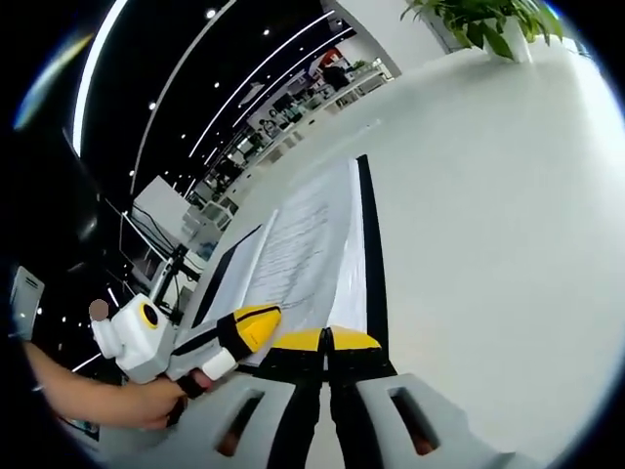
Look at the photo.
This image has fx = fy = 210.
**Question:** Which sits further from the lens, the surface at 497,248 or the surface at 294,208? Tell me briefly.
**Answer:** The surface at 294,208 is more distant.

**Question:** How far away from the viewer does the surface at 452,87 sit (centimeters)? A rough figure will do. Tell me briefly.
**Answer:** Depth: 28 centimetres.

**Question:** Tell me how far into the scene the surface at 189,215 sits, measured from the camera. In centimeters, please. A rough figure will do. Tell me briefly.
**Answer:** 323 centimetres or so.

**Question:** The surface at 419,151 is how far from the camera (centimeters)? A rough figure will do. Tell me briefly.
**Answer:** The camera is 22 centimetres from the surface at 419,151.

